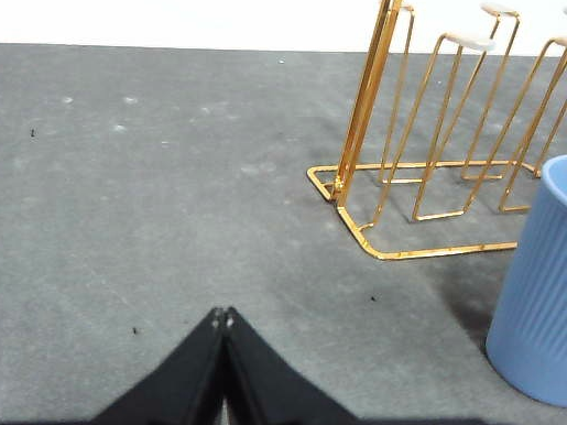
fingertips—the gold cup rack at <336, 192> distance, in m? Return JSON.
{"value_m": 0.284}
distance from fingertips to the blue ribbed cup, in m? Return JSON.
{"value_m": 0.195}
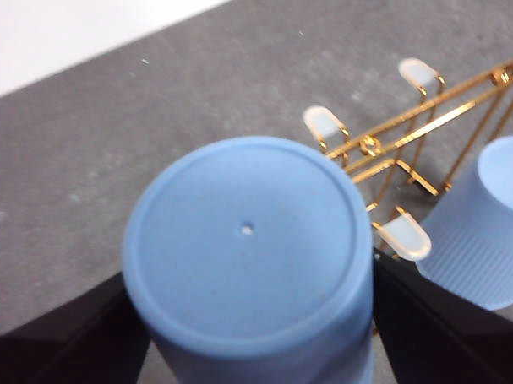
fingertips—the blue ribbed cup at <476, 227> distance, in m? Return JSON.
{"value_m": 0.161}
